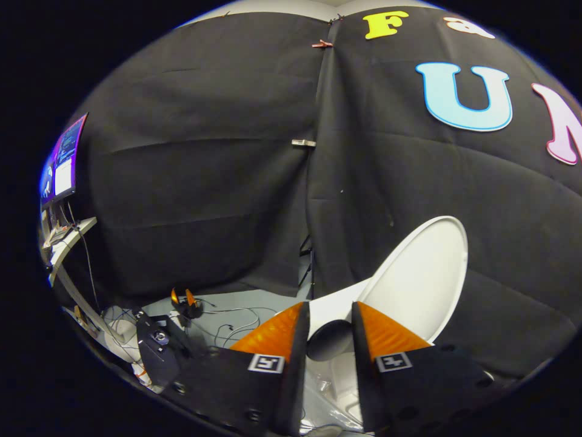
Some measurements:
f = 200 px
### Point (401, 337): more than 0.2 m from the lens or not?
No

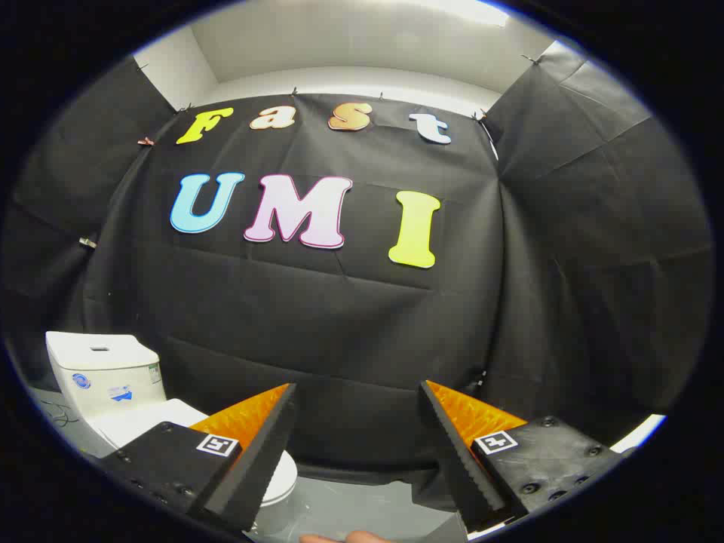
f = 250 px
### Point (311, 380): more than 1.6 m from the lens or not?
No

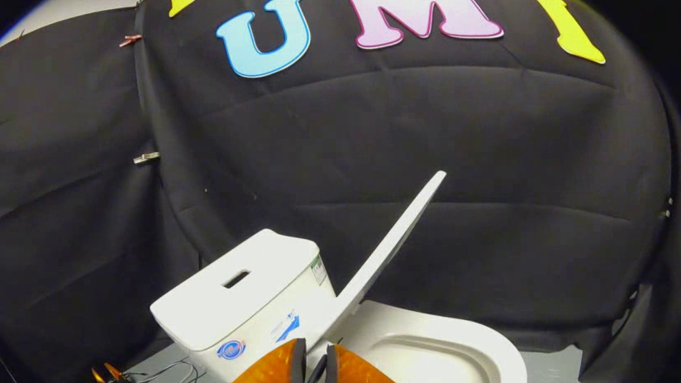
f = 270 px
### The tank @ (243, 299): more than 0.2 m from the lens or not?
Yes

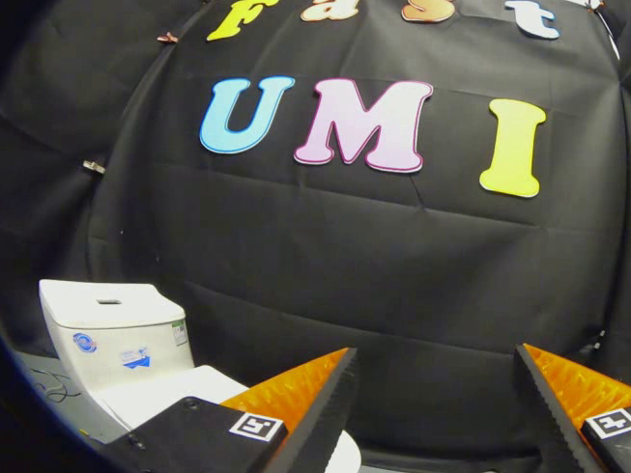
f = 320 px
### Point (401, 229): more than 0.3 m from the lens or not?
Yes

